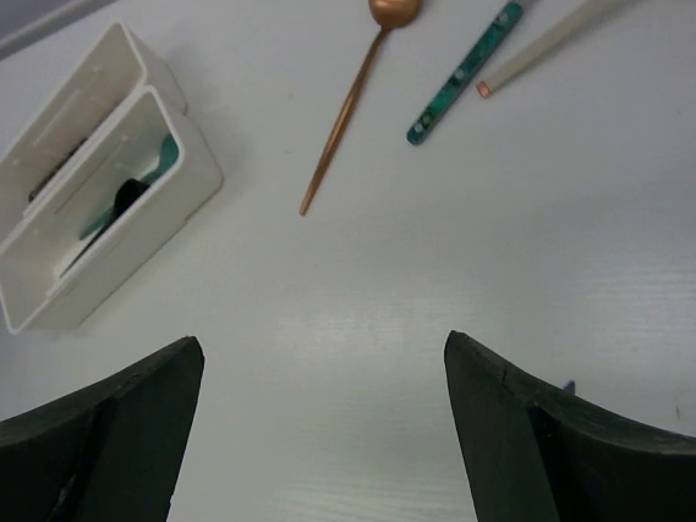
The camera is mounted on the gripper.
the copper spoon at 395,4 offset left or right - Right: 5.0 centimetres
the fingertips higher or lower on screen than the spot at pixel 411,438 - Higher
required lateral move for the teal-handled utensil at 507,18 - Right
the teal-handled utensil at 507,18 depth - 32.8 centimetres
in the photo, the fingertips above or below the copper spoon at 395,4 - Below
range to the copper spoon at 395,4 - 36.8 centimetres
